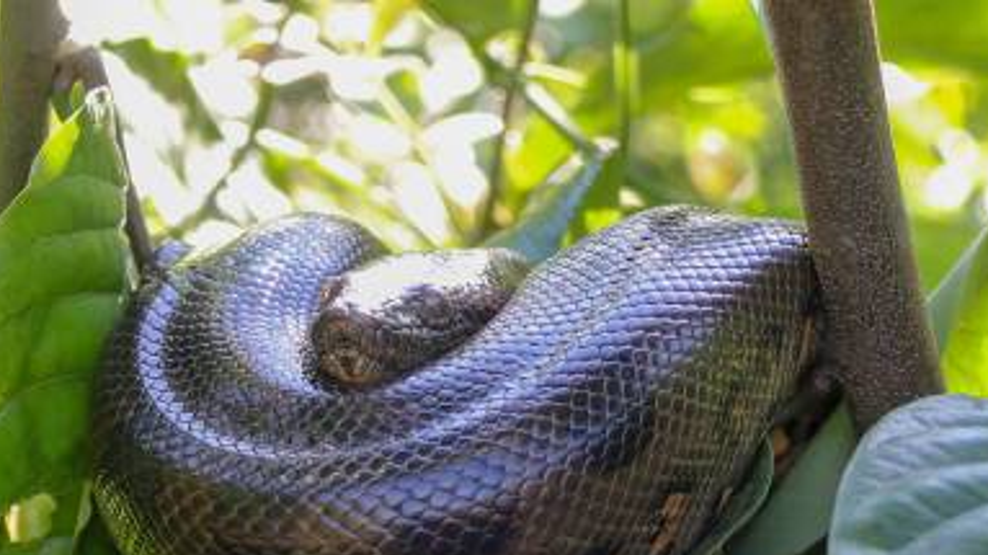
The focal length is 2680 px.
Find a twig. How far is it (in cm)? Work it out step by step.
Position in the image: (96, 78)
Edges: (68, 42), (150, 267)
Apparent size = sqrt((150 - 68)^2 + (267 - 42)^2) = 239 px
True size ≈ 11.2 cm
Distance = focal length * true size / apparent size = 2680 * 11.2 / 239 = 125.6 cm
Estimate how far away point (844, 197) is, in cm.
114.3
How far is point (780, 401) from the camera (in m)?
1.19
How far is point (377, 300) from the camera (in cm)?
125.8
